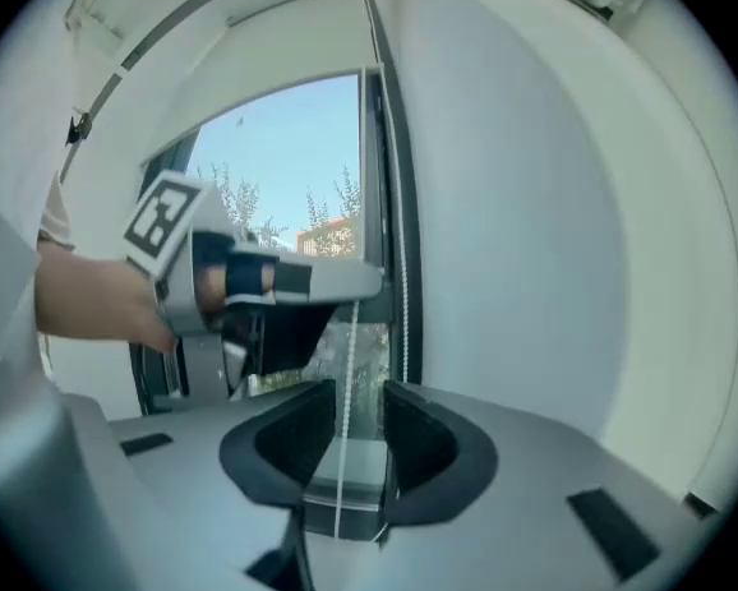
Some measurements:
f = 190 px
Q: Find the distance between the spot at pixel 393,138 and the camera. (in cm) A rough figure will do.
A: 25 cm, roughly.
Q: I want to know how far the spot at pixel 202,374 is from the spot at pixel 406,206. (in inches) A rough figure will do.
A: Close to 11 in.
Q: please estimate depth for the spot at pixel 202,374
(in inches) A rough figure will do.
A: Depth: 4 in.
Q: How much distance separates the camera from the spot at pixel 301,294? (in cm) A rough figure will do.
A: It's 11 cm away.
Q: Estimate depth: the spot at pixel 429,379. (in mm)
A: About 245 mm.
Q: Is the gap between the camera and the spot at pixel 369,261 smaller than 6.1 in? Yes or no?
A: no
